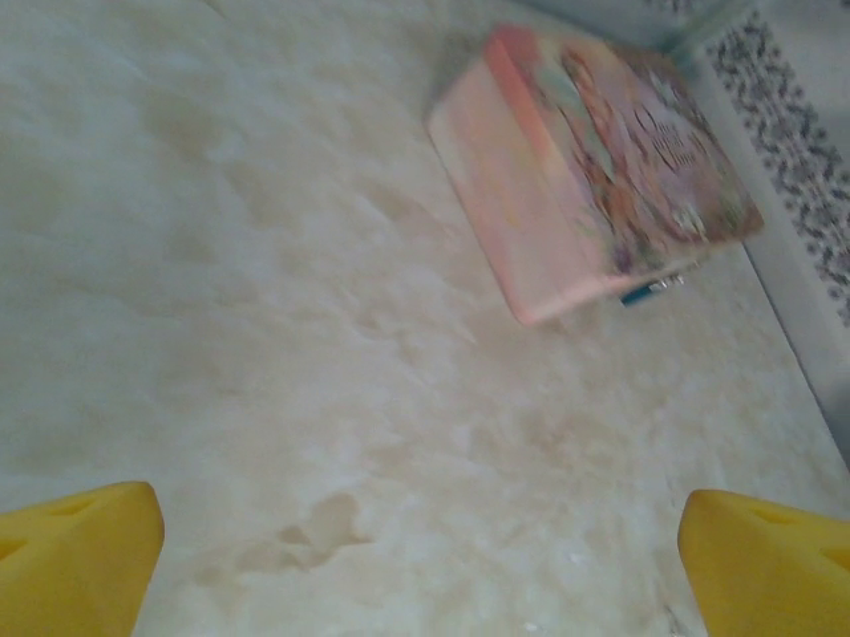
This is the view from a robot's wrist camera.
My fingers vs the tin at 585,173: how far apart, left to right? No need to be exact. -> 97 millimeters right
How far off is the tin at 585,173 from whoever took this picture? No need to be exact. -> 306 millimeters
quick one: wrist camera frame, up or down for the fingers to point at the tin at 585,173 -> up
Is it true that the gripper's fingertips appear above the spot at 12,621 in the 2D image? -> yes
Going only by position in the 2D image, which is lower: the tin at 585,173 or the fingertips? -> the fingertips
